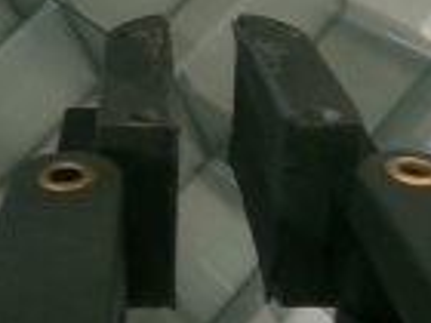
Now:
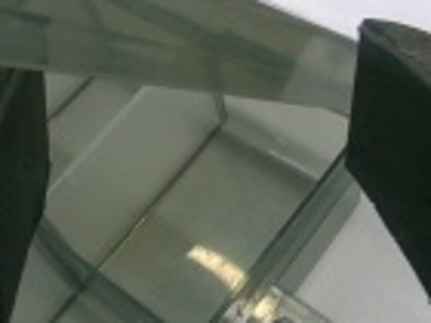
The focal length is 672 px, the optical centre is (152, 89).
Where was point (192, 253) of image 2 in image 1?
hidden
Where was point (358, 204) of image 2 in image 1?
out of view
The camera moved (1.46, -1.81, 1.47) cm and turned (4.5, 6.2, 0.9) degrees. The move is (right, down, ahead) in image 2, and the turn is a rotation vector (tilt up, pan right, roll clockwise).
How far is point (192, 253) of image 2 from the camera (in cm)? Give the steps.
In image 1: hidden, so can't triangulate
Depth by eye ~ 18.0 cm
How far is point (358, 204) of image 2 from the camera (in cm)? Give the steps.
In image 1: out of view, so can't triangulate
Depth by eye ~ 17.9 cm
